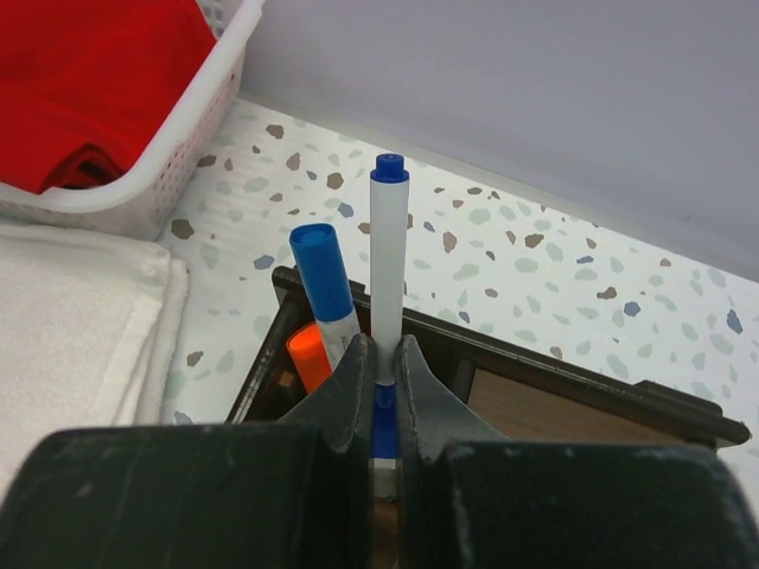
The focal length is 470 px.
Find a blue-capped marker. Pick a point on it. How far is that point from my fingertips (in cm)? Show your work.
Where the fingertips would meet: pixel (384, 347), depth ≈ 14.9 cm
Blue-capped marker: pixel (314, 243), depth ≈ 14.5 cm
Ahead = object depth − fingertip depth = 14.5 − 14.9 = -0.4 cm
Right of the fingertips ≈ -2.2 cm
Down from the fingertips ≈ -3.3 cm
Straight-line distance = √(ahead² + right² + down²) = √((-0.4)² + (-2.2)² + (-3.3)²) = 4.0 cm
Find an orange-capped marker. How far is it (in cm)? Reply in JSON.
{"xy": [304, 344], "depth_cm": 18.4}
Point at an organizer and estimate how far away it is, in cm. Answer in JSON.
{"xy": [180, 141], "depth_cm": 27.0}
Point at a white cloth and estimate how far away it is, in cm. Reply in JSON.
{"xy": [93, 301], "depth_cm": 28.8}
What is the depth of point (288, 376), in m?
0.196
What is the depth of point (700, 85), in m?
0.324
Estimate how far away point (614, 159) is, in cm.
39.5
